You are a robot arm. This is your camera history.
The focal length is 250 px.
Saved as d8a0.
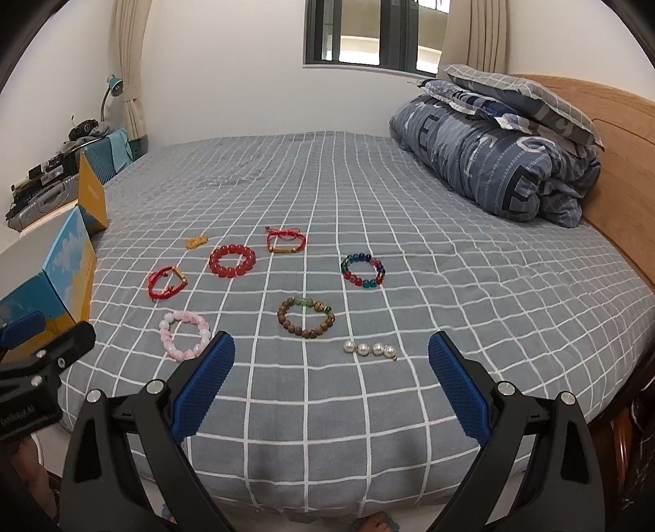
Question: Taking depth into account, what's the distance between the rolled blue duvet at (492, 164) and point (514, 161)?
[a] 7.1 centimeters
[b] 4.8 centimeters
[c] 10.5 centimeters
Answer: a

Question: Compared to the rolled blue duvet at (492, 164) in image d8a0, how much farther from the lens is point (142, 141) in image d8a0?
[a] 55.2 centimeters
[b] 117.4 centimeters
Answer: a

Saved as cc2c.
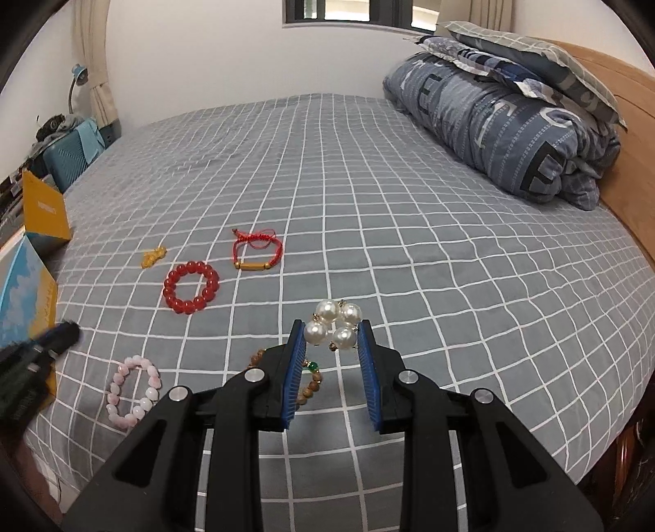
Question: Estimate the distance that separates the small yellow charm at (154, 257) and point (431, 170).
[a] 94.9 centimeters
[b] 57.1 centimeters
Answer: b

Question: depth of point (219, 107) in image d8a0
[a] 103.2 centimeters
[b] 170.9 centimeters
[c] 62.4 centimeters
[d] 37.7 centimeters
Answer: a

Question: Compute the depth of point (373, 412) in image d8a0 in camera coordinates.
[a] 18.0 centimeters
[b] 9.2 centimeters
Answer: a

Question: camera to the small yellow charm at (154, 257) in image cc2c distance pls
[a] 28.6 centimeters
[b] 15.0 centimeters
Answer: a

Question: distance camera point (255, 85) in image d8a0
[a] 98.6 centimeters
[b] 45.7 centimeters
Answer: a

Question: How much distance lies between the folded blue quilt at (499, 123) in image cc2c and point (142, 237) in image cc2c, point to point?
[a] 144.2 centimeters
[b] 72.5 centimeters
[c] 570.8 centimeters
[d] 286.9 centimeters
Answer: b

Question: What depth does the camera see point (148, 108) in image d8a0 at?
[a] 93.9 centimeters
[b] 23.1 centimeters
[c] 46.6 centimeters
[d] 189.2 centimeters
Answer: a

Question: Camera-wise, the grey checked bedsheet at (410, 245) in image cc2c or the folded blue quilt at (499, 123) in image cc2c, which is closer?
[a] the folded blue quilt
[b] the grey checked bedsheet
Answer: b

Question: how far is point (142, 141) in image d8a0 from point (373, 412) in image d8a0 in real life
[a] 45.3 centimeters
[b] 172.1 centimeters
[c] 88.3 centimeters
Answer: b

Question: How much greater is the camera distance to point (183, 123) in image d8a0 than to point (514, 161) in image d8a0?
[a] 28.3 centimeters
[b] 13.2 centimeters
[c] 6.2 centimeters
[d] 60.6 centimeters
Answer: d

